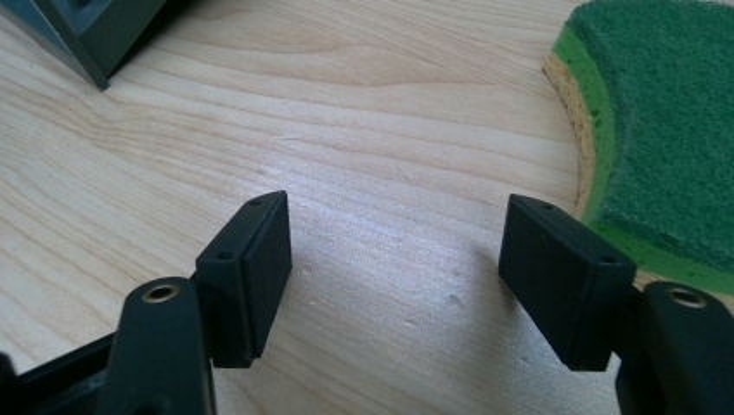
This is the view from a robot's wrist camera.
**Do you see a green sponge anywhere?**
Yes.

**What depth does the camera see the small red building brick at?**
This image doesn't seem to have a small red building brick in it.

